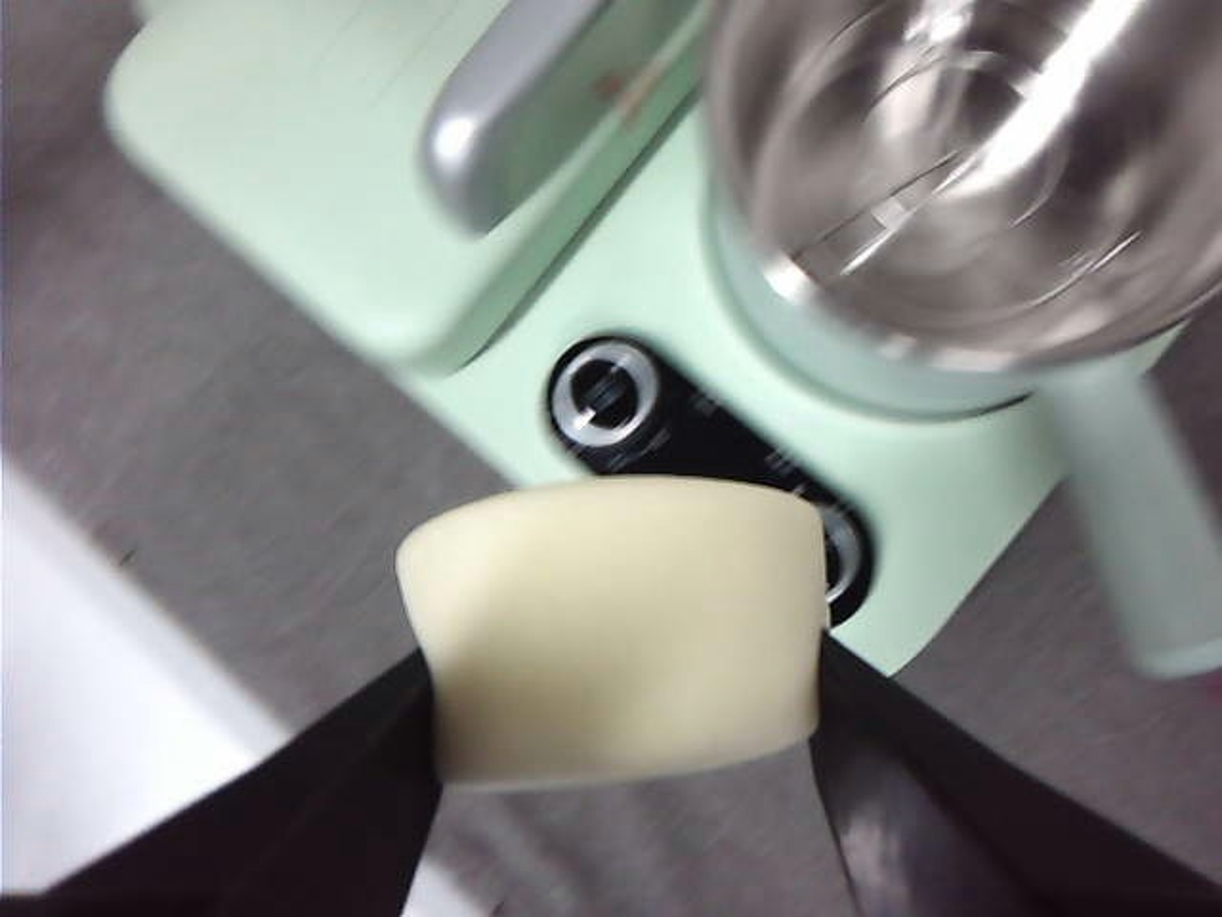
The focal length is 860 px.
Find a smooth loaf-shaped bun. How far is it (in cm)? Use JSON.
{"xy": [617, 629], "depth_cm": 9.5}
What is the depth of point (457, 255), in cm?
28.3
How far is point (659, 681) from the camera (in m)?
0.094
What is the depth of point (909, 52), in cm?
25.8
